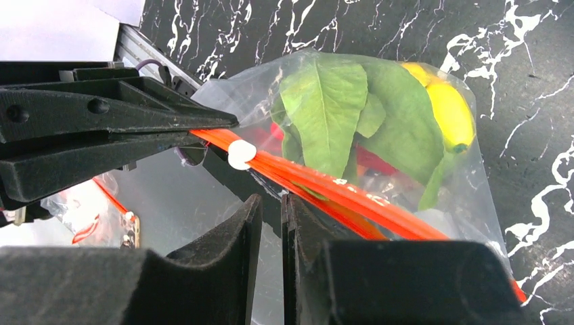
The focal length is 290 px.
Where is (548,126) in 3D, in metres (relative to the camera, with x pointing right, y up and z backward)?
(0.240, 0.036, -0.266)

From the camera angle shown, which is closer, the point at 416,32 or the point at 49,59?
the point at 416,32

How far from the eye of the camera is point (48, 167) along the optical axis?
14.5cm

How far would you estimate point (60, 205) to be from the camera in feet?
2.862

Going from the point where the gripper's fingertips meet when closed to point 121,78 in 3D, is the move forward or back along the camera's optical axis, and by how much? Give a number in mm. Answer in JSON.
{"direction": "forward", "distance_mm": 42}

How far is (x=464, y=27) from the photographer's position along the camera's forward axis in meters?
0.294

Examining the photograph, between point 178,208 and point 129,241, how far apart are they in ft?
0.722

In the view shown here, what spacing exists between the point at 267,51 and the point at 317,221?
38.4 cm

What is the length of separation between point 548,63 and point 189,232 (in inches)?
23.49

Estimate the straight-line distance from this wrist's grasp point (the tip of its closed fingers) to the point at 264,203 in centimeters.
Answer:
32.5

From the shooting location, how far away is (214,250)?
75mm

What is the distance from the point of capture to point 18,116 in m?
0.134

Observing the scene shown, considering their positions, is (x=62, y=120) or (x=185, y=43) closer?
(x=62, y=120)

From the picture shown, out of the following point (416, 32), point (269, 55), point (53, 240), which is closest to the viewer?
point (416, 32)

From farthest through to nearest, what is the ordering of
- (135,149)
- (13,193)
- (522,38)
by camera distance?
(522,38)
(135,149)
(13,193)

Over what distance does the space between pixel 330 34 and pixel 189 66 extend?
0.286 m

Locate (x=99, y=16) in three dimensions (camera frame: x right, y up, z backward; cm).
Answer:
(-39.8, 31.5, -61.4)

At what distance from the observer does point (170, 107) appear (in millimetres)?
183

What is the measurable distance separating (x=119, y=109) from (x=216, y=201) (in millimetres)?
391

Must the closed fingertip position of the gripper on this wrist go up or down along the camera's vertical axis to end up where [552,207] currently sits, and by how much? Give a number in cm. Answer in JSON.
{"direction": "down", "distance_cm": 2.2}

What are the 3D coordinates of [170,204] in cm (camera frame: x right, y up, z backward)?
(-24.7, -8.3, -62.2)

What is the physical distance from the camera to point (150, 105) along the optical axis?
187 mm

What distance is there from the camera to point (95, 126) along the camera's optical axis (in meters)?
0.156

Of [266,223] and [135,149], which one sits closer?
[135,149]

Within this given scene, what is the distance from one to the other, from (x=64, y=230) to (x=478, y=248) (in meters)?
1.127

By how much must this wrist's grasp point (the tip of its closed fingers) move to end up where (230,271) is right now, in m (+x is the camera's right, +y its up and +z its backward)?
(-0.005, -0.007, 0.081)

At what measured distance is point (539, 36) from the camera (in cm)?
26.3
